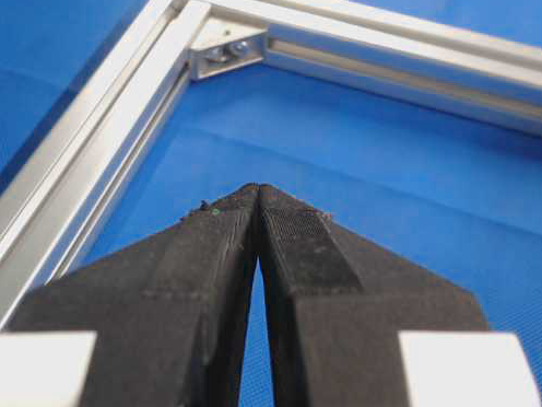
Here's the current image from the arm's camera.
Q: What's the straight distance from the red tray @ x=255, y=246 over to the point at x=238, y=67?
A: No red tray in view, so I can't say.
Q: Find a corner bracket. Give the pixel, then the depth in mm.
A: x=228, y=48, 343 mm
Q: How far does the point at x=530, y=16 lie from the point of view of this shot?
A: 405 mm
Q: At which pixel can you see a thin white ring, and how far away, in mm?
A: The camera can't see the thin white ring from here.
